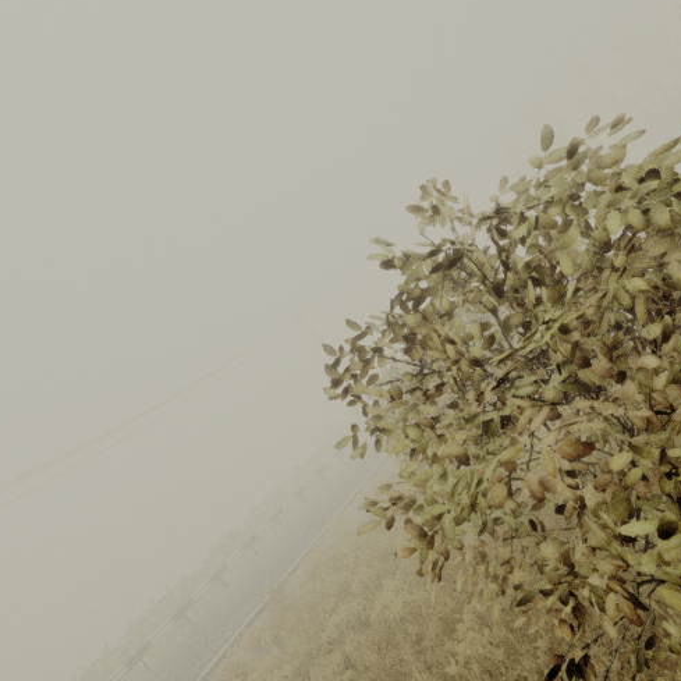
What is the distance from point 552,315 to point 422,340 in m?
1.31

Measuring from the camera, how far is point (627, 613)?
173 centimetres

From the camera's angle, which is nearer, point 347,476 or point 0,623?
point 347,476

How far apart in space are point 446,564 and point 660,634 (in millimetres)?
3197

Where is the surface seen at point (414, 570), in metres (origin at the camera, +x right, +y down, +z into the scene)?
(1.15, 3.53, 6.53)

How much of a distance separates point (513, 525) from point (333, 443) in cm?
3384

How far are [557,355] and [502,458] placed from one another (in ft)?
3.12

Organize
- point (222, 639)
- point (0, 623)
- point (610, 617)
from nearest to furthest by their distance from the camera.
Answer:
1. point (610, 617)
2. point (222, 639)
3. point (0, 623)

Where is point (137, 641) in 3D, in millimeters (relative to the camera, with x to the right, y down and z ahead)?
(-8445, 12652, 18374)

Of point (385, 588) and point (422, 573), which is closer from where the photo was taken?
point (422, 573)

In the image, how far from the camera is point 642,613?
352 centimetres

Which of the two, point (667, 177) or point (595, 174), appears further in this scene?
point (595, 174)

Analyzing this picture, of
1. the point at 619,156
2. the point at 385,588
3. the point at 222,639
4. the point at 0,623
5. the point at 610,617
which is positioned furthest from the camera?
the point at 0,623

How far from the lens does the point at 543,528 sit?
3.07 metres

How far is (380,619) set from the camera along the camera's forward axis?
6.08 meters

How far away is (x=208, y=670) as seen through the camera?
1084 cm

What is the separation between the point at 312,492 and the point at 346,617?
21.3 meters

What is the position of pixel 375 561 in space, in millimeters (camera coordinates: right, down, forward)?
(675, 4183, 8075)

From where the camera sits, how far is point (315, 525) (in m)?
16.3
